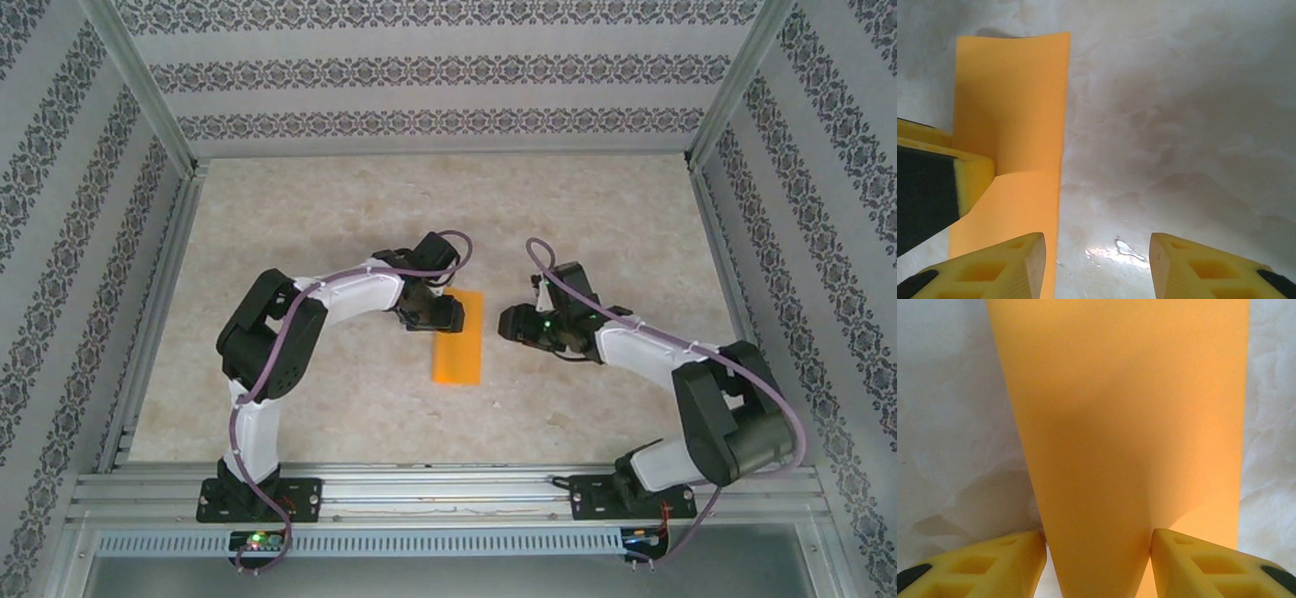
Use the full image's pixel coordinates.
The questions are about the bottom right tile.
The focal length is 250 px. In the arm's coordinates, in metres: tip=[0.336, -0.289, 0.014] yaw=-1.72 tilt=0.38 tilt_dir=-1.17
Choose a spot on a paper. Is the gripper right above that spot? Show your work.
Paper: at (1121, 411)
Spot straight below the gripper: (1094, 539)
Error right in the picture: about 0.009 m
Error up in the picture: about 0.049 m
Picture right, in the arm's axes = (cos(yaw), sin(yaw)) = (cos(-1.72), sin(-1.72)) = (-0.149, -0.989)
Picture up, in the arm's axes = (-sin(yaw), cos(yaw)) = (0.989, -0.149)
Move = error right * picture right + error up * picture up = 0.009 * (-0.149, -0.989) + 0.049 * (0.989, -0.149) = (0.047, -0.016) m
New position = tip + move = (0.336, -0.289) + (0.047, -0.016) = (0.383, -0.305) m
Distance to move = sqrt(0.047^2 + (-0.016)^2) = 0.050 m
Lined up (within 0.02 m)? 0.050 >= 0.02, so no
